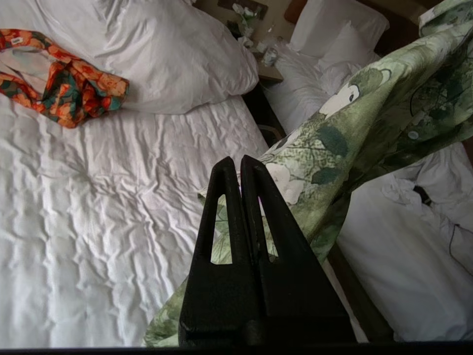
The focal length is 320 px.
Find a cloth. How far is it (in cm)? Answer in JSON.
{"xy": [37, 73], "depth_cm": 94.4}
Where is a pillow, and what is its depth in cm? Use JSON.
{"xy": [323, 28], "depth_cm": 212.5}
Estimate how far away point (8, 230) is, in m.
0.69
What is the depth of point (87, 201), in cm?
81.4
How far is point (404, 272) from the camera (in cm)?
128.1
